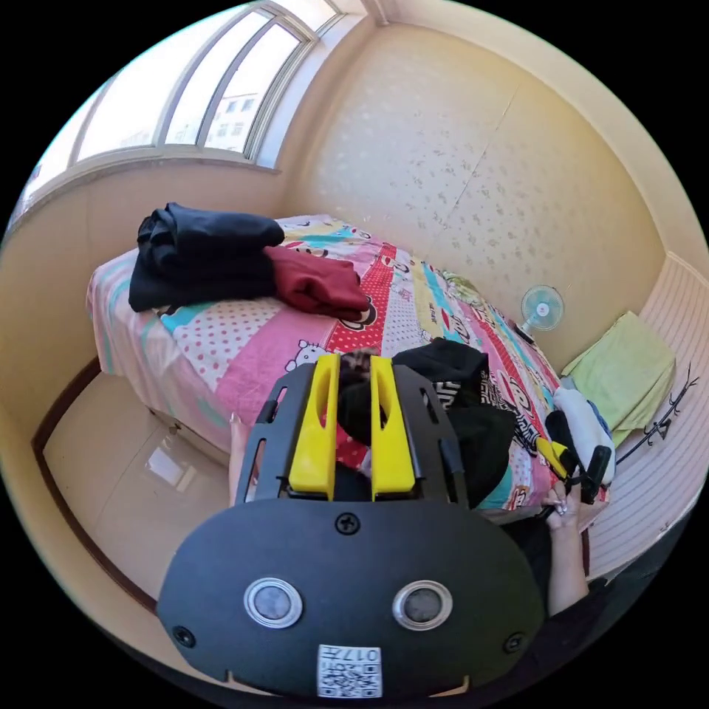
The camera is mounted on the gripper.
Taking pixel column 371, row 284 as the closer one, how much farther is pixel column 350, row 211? 0.751 m, approximately.
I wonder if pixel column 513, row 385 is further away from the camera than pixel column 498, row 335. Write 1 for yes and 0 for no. 0
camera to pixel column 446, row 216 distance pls Depth: 1.302 m.
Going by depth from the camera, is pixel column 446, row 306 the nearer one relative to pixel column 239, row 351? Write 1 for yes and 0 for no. 0
